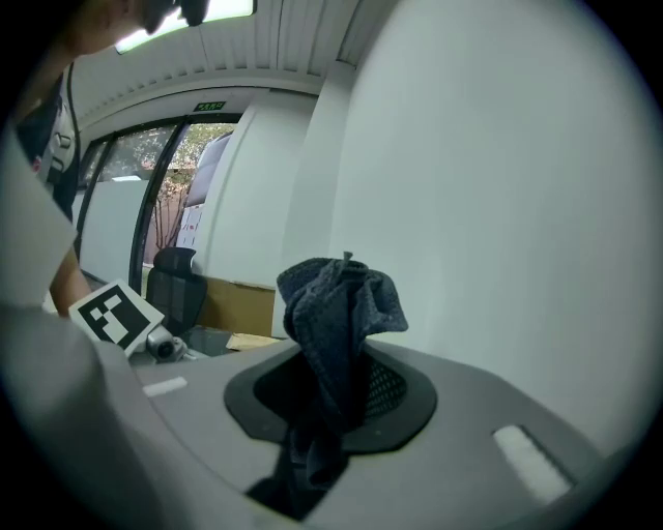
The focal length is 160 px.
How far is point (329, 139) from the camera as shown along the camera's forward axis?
2.268 ft

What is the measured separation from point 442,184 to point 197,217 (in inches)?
72.04

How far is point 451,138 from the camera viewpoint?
13.0 centimetres

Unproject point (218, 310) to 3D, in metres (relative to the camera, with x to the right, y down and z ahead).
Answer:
(-0.674, 0.277, 0.763)

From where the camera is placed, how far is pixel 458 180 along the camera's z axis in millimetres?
126

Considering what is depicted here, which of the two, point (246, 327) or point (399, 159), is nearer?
point (399, 159)

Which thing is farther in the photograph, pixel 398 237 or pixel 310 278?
pixel 398 237

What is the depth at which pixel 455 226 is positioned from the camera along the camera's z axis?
0.426 feet

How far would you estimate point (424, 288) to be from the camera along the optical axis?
0.525 feet

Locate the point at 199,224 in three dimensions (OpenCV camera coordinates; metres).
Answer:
(-0.876, -0.249, 0.815)

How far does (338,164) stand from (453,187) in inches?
27.28

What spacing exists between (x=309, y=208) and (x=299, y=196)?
0.236ft

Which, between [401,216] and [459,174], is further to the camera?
[401,216]

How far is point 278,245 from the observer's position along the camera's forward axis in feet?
2.924

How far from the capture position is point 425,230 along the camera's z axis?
169 mm

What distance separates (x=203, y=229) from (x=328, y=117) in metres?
1.022

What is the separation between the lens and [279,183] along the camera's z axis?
2.994 ft
